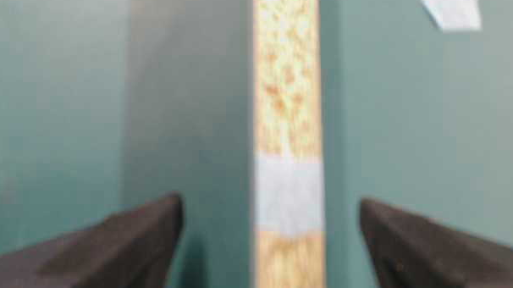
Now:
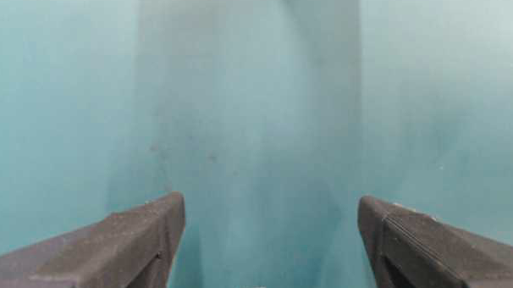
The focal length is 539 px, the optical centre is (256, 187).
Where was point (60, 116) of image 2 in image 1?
out of view
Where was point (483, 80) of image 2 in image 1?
out of view
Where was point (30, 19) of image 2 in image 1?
out of view
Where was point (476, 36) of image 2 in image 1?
out of view
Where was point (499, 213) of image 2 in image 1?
out of view
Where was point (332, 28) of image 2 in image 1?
out of view
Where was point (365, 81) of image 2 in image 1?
out of view
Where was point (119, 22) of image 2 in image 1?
out of view
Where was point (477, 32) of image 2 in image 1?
out of view
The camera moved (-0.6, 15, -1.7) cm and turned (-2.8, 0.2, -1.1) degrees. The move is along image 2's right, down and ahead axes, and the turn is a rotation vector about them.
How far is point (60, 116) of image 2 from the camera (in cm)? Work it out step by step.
Match in image 1: out of view, so can't triangulate
Depth ≈ 17.7 cm
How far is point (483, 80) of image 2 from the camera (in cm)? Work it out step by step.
Match in image 1: out of view, so can't triangulate
Depth ≈ 18.8 cm
